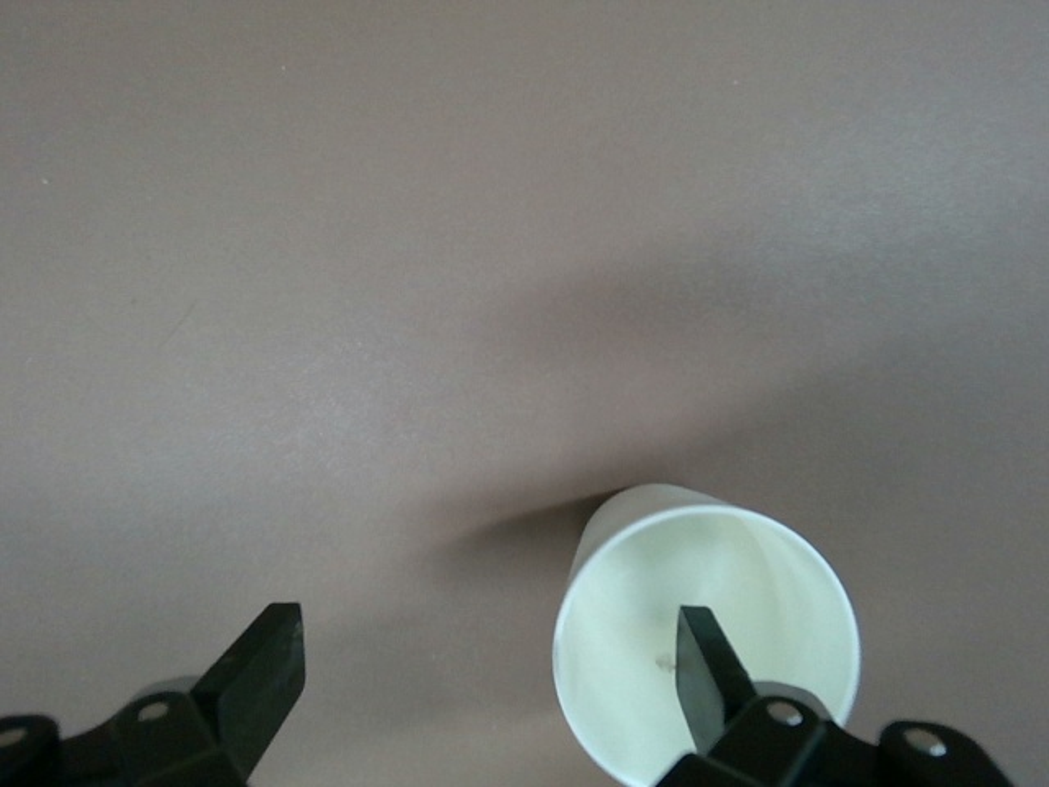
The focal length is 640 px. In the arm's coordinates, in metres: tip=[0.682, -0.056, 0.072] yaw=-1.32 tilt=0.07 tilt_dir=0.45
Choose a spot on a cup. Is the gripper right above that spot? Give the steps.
Cup: pixel (664, 548)
Going straight down, the gripper lands at: (505, 561)
Offset right in the picture: about 0.058 m
Offset up in the picture: about 0.006 m
Picture right, in the arm's axes = (cos(yaw), sin(yaw)) = (cos(-1.32), sin(-1.32)) = (0.248, -0.969)
Picture up, in the arm's axes = (-sin(yaw), cos(yaw)) = (0.969, 0.248)
Move = offset right * picture right + offset up * picture up = 0.058 * (0.248, -0.969) + 0.006 * (0.969, 0.248) = (0.020, -0.055) m
Target = tip + move = (0.682, -0.056) + (0.020, -0.055) = (0.702, -0.111) m
Distance to move = sqrt(0.020^2 + (-0.055)^2) = 0.059 m
Lined up (within 0.02 m)? 0.059 >= 0.02, so no
